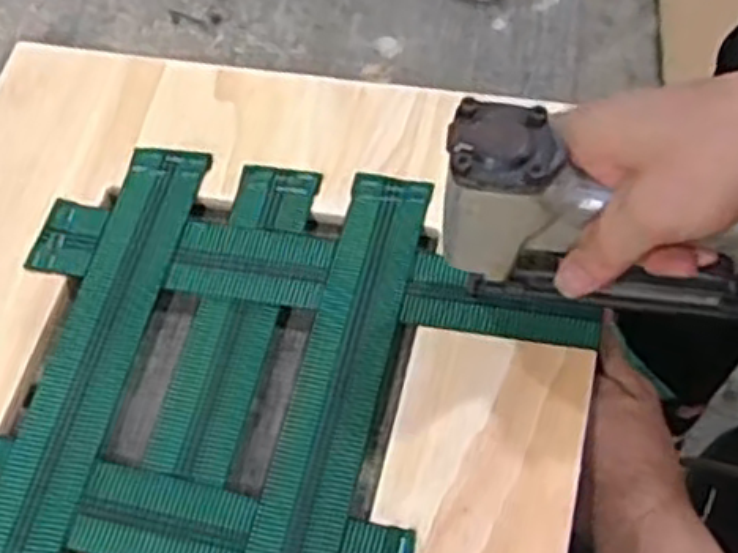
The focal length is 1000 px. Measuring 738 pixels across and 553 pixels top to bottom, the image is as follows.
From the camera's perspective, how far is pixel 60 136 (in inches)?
25.16

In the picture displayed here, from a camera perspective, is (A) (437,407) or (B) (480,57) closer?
(A) (437,407)

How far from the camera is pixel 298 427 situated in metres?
0.55

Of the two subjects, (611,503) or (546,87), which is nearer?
(611,503)

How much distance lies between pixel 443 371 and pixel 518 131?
160mm

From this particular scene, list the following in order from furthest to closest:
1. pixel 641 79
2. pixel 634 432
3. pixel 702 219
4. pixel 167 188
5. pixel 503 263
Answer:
1. pixel 641 79
2. pixel 167 188
3. pixel 634 432
4. pixel 503 263
5. pixel 702 219

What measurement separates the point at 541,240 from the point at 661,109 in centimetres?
9.1

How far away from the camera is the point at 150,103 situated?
64.4 centimetres

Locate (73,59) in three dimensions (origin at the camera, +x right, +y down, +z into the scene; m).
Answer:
(-0.190, -0.141, 0.667)

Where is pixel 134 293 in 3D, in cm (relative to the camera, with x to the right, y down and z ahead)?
(-13.2, 1.0, 58.5)

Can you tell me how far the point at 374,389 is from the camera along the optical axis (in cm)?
53.9

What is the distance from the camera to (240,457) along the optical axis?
54.2 centimetres

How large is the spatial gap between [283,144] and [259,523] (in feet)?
0.75

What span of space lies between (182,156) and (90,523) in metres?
0.22

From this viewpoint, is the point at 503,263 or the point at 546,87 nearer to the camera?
the point at 503,263

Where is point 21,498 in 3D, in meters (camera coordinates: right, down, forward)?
(-0.175, 0.113, 0.530)

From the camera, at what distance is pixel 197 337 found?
0.57 metres

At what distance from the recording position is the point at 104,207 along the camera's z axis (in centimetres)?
61.6

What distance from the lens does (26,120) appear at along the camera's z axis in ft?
2.12

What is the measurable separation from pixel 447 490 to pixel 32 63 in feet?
1.28

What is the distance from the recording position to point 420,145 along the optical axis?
604 mm

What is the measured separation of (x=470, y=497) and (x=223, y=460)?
134 mm

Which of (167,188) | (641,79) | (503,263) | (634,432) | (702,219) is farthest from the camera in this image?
(641,79)
